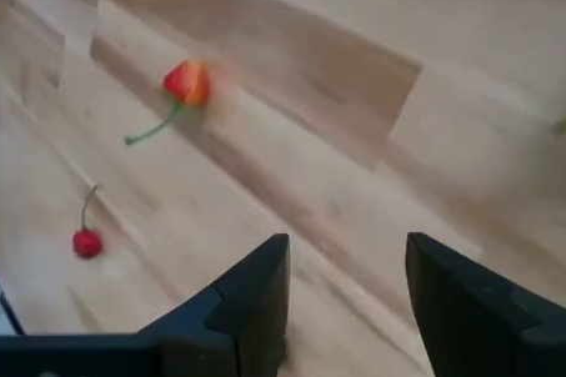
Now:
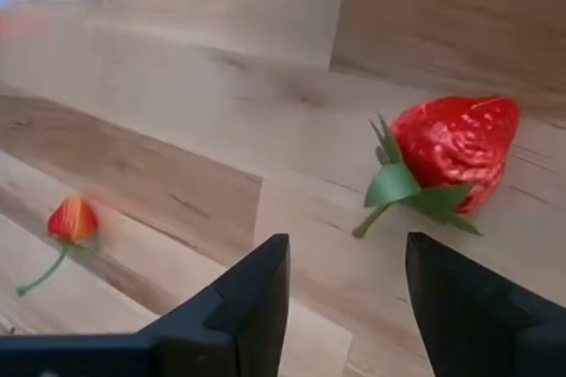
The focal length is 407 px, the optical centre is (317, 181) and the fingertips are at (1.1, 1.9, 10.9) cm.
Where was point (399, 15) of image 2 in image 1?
out of view
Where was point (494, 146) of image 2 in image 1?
out of view
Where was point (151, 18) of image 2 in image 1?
out of view
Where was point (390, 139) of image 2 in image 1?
out of view
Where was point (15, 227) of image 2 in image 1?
[117, 86]
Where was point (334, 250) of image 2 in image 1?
[490, 155]
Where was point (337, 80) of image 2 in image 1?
out of view
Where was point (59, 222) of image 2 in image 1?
[176, 81]
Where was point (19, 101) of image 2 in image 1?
out of view
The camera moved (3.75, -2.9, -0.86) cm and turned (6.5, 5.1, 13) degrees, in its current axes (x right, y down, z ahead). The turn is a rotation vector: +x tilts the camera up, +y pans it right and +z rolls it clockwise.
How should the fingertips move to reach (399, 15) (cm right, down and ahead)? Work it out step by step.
Same point in image 1: out of view, so can't triangulate
Depth ≈ 12.5 cm
Right of the camera = (x - centre x) · depth / focal length = (399 - 317) · 12.5 / 407 = 2.5 cm
Down from the camera = (y - centre y) · depth / focal length = (15 - 181) · 12.5 / 407 = -5.1 cm
From the fingertips = (right, down, depth) - fingertips = (2.5, -5.1, 12.5) - (1.1, 1.9, 10.9) = (1.4, -7.0, 1.6) cm
Is that point where the fingertips would close? no
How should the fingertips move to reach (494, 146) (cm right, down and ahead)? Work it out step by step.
Same point in image 1: out of view, so can't triangulate
Depth ≈ 9.8 cm
Right of the camera = (x - centre x) · depth / focal length = (494 - 317) · 9.8 / 407 = 4.3 cm
Down from the camera = (y - centre y) · depth / focal length = (146 - 181) · 9.8 / 407 = -0.8 cm
From the fingertips = (right, down, depth) - fingertips = (4.3, -0.8, 9.8) - (1.1, 1.9, 10.9) = (3.2, -2.7, -1.1) cm
Is that point where the fingertips would close? no
